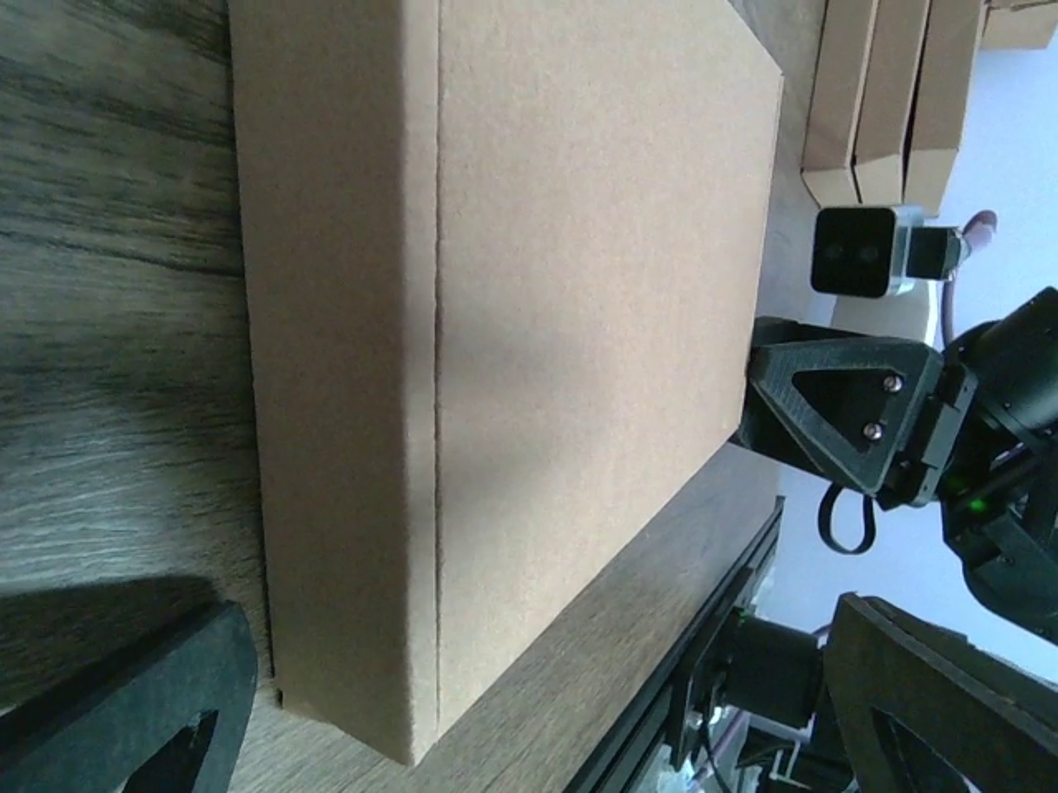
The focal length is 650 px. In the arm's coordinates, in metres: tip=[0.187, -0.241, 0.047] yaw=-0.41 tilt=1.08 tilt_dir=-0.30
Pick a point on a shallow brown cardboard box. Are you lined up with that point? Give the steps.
Shallow brown cardboard box: at (505, 199)
Going straight down, the gripper lands at: (475, 615)
Error right in the picture ≈ 0.012 m
Error up in the picture ≈ 0.061 m
Picture right, in the arm's axes = (cos(yaw), sin(yaw)) = (cos(-0.41), sin(-0.41)) = (0.917, -0.399)
Picture up, in the arm's axes = (-sin(yaw), cos(yaw)) = (0.399, 0.917)
Move = error right * picture right + error up * picture up = 0.012 * (0.917, -0.399) + 0.061 * (0.399, 0.917) = (0.035, 0.051) m
New position = tip + move = (0.187, -0.241) + (0.035, 0.051) = (0.222, -0.190) m
Length of the move = sqrt(0.035^2 + 0.051^2) = 0.062 m
Lined up (within 0.02 m)? 0.062 >= 0.02, so no
